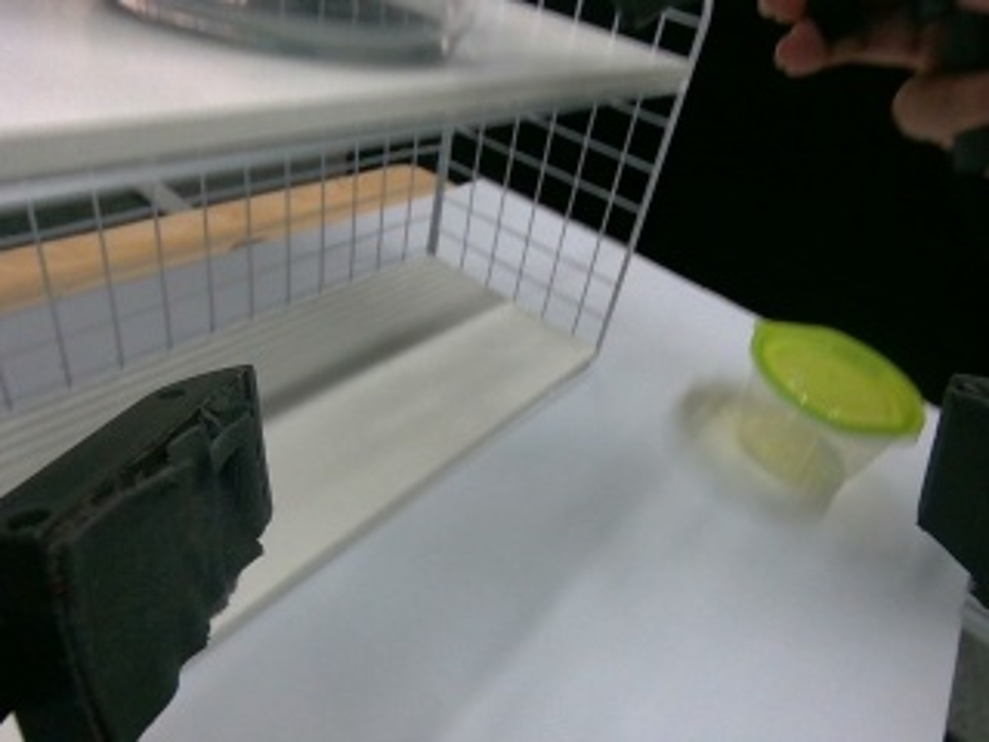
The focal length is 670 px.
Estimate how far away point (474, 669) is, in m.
0.271
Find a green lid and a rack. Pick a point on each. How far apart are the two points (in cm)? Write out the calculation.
Green lid: at (829, 375), depth ≈ 40.7 cm
Rack: at (134, 236), depth ≈ 45.9 cm
Offset across the image ≈ 46.4 cm
Depth offset = 45.9 - 40.7 = 5.2 cm
Straight-line distance = √(offset across the image² + depth offset²) = √(46.4² + 5.2²) = 46.7 cm
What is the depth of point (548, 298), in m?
0.521
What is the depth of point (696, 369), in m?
0.489
